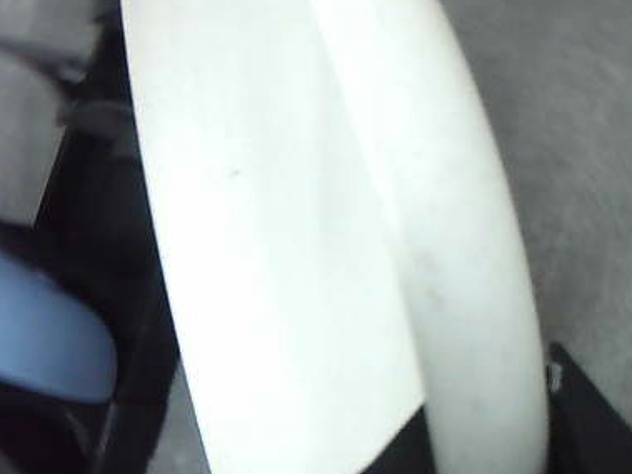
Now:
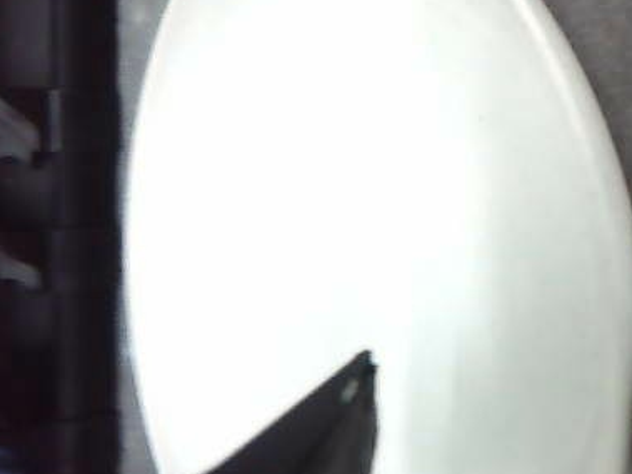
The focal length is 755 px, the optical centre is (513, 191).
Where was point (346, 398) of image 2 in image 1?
on the gripper
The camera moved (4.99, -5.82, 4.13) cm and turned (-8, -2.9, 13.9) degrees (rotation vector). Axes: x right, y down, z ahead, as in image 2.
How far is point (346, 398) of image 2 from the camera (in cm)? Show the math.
Match in image 1: it moves with the camera, so can't triangulate
Estimated depth ≈ 10.6 cm
